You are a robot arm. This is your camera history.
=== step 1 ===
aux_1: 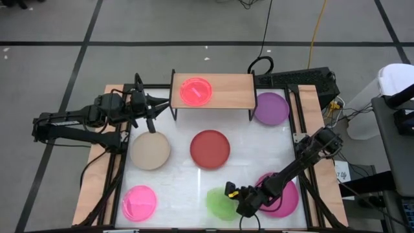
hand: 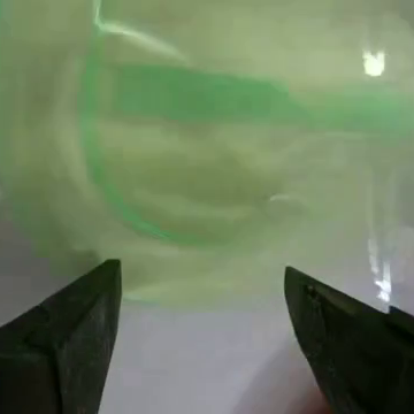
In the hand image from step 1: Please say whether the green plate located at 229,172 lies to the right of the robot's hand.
yes
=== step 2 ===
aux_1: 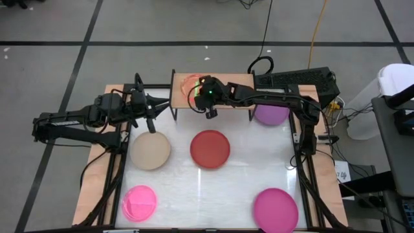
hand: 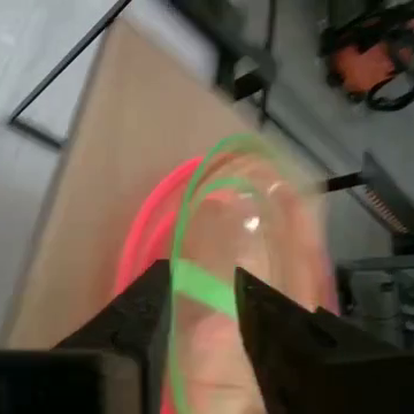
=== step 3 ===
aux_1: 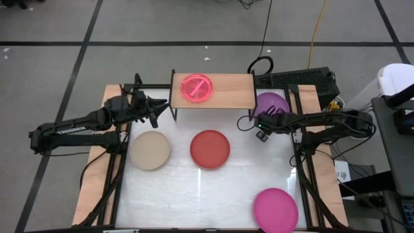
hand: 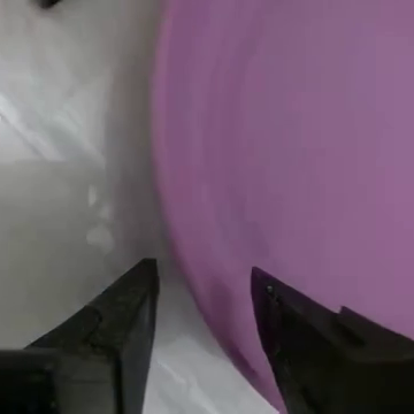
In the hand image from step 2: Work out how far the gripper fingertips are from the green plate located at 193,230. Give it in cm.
around 6.2 cm
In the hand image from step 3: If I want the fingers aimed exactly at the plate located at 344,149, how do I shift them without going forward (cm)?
right: 5.3 cm / up: 2.9 cm
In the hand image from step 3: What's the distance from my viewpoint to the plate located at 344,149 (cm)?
around 13.0 cm
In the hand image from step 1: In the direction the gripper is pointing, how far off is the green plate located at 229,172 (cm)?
around 4.7 cm
